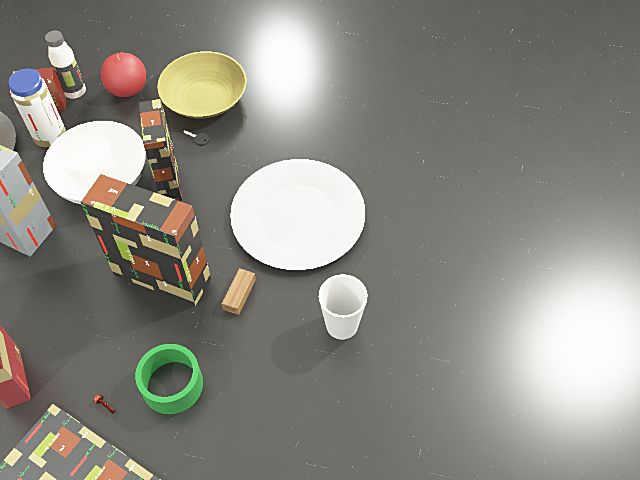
### distance from camera to the bowl at (93, 158)? Answer in metres. Format: JSON
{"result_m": 1.42}

### Let me know whether the box at (148, 238) is farther from the camera than 0.7 meters. Format: JSON
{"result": true}

### Compute the norm of the vector from the bowl at (93, 158) to the cup at (342, 302). Answer in metres. Format: JSON
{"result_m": 0.55}

### distance from camera to the surface at (44, 438)? Answer in metres. Format: JSON
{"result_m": 1.13}

### The surface at (511, 421) from the box at (148, 238), distance? Answer in metres. Format: JSON
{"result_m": 0.60}

### Distance from camera to the block at (238, 291): does it exceed 0.65 meters? Format: JSON
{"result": true}

